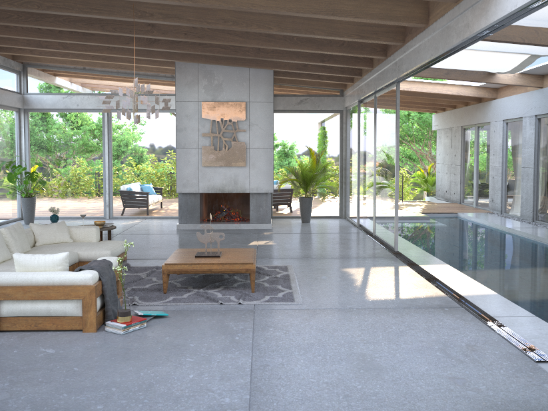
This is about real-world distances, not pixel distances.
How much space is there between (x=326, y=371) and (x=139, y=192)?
11.0 m

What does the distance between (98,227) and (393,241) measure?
15.3 feet

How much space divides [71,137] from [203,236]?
8.55 meters

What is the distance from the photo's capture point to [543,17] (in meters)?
7.76

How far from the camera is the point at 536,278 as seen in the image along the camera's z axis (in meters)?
7.77

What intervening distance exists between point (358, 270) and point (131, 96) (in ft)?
12.3

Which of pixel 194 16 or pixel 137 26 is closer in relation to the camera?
pixel 194 16

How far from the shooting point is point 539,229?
12.3 m

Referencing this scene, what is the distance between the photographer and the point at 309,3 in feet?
22.9

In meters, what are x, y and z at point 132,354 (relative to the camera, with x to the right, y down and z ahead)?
(-1.11, 1.17, 4.71)

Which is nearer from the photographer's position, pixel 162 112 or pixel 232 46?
pixel 232 46

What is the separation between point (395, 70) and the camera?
29.2ft

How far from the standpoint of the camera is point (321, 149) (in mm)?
14589

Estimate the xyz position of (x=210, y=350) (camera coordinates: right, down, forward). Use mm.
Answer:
(-513, 1161, 4796)

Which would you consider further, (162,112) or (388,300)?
(162,112)

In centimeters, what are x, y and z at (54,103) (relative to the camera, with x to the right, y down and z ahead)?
(-529, -246, 1430)

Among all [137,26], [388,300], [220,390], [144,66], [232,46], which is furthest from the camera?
[144,66]

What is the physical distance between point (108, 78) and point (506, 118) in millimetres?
10053

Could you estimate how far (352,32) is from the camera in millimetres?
8182

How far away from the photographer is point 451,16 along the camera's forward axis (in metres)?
6.16

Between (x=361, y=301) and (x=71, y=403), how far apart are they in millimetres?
3389

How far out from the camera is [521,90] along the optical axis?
1434 cm

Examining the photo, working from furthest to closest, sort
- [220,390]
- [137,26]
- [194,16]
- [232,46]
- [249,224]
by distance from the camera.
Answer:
[249,224] → [232,46] → [137,26] → [194,16] → [220,390]
